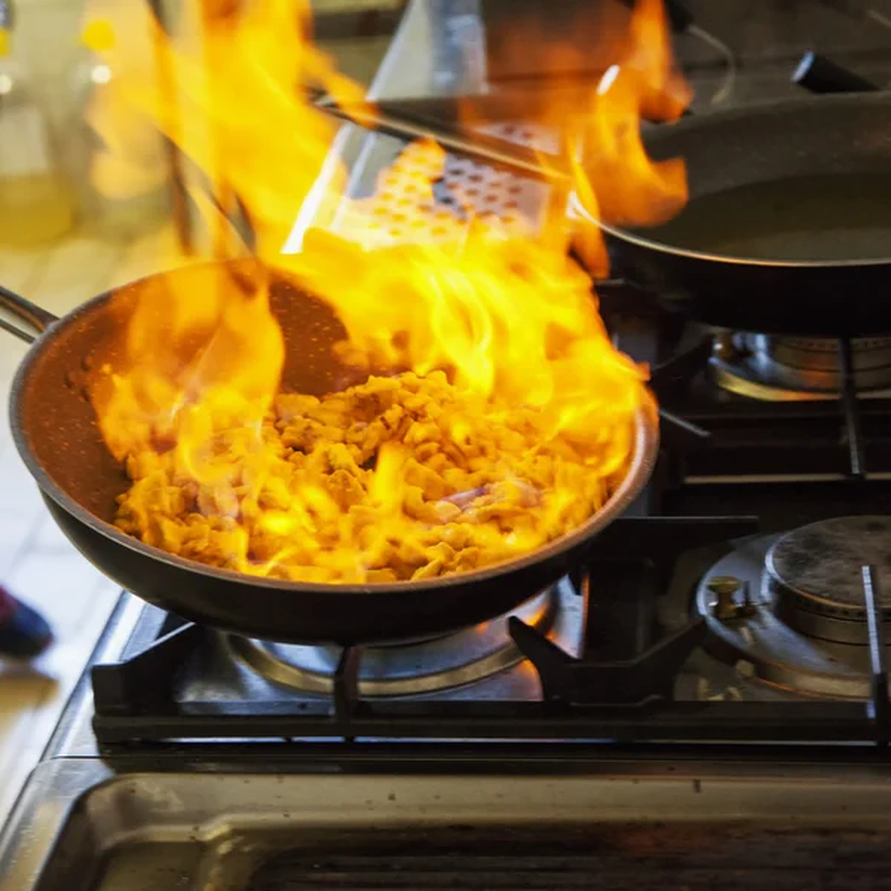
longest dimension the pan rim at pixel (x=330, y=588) ~25.5 cm
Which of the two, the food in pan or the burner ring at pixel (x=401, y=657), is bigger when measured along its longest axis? the food in pan
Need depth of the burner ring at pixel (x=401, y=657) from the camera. ~91.3 cm
